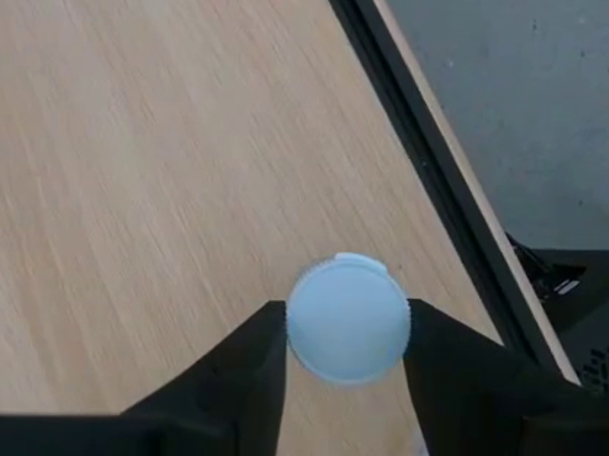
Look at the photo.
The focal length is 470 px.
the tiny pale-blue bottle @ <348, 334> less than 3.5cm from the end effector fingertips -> yes
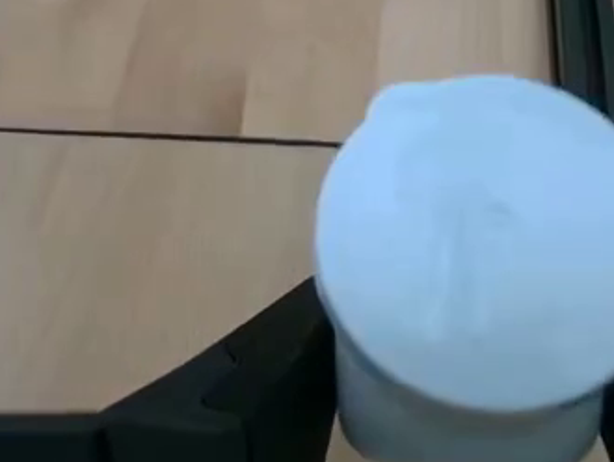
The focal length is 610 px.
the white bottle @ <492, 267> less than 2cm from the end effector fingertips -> no
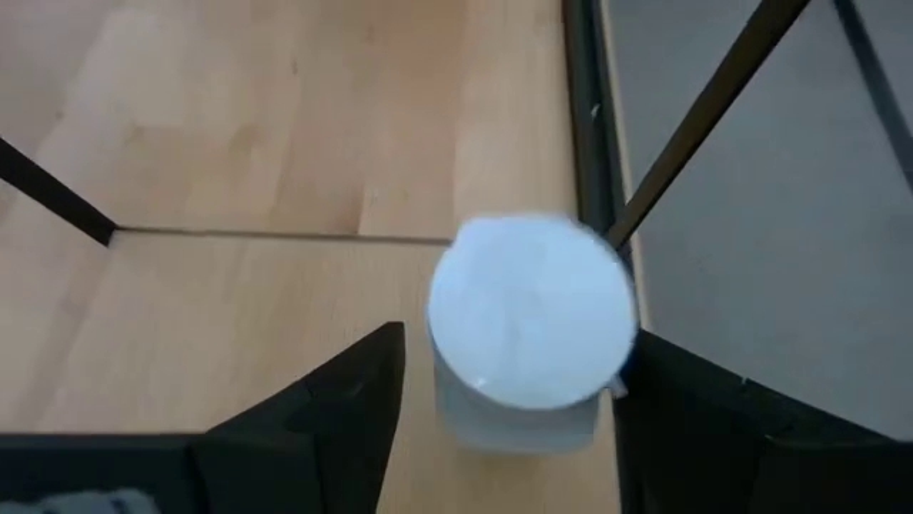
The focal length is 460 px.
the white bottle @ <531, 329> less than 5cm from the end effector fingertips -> yes
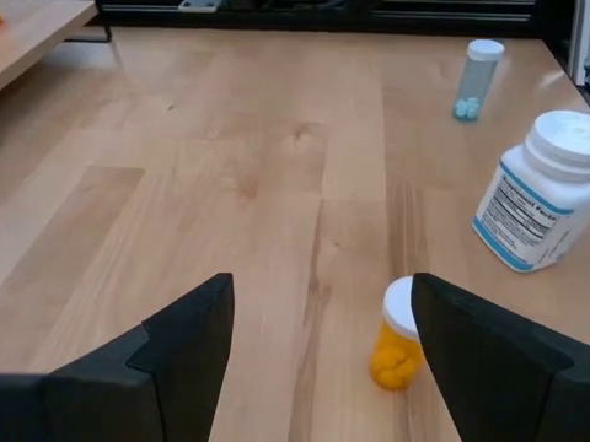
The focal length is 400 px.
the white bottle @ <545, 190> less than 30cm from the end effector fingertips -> yes
